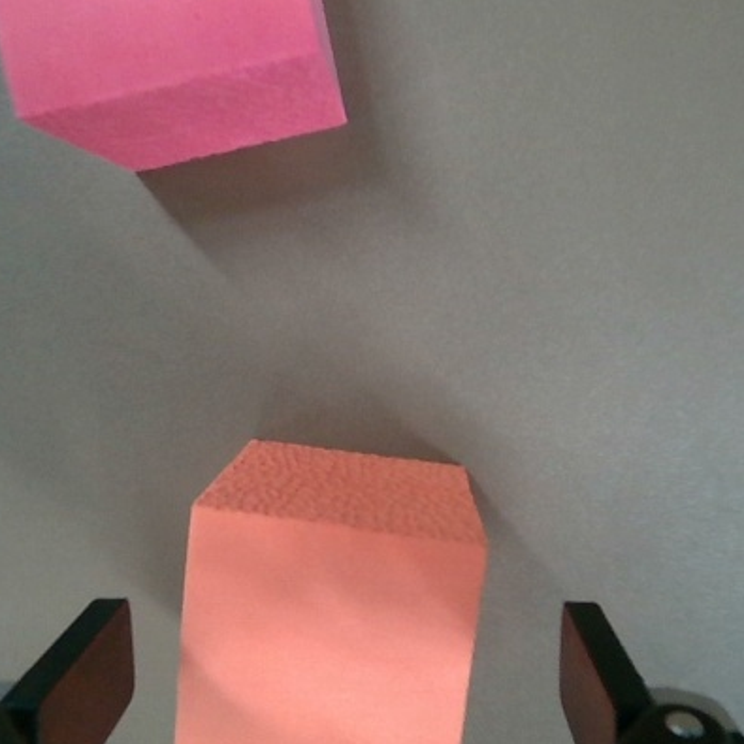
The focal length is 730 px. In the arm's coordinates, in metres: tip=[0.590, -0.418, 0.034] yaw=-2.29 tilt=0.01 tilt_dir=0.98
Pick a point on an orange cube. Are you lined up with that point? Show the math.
Orange cube: at (326, 643)
Spot straight below the gripper: (346, 644)
Error right in the picture: about -0.001 m
Error up in the picture: about 0.011 m
Picture right, in the arm's axes = (cos(yaw), sin(yaw)) = (cos(-2.29), sin(-2.29)) = (-0.659, -0.752)
Picture up, in the arm's axes = (-sin(yaw), cos(yaw)) = (0.752, -0.659)
Move = error right * picture right + error up * picture up = -0.001 * (-0.659, -0.752) + 0.011 * (0.752, -0.659) = (0.009, -0.006) m
Goal = tip + move = (0.590, -0.418) + (0.009, -0.006) = (0.599, -0.424) m
Length of the move = sqrt(0.009^2 + (-0.006)^2) = 0.011 m
Lined up (within 0.02 m)? 0.011 < 0.02, so yes
